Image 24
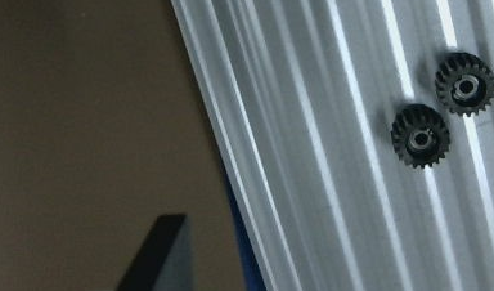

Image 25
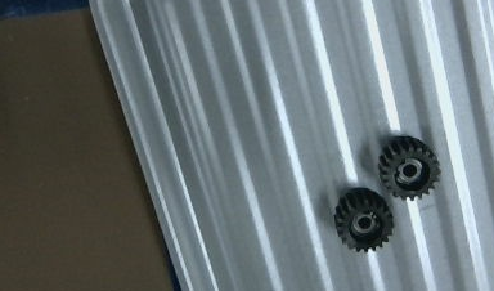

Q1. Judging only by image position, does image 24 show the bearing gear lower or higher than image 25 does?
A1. Higher.

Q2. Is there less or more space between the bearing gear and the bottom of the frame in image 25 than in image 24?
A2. Less.

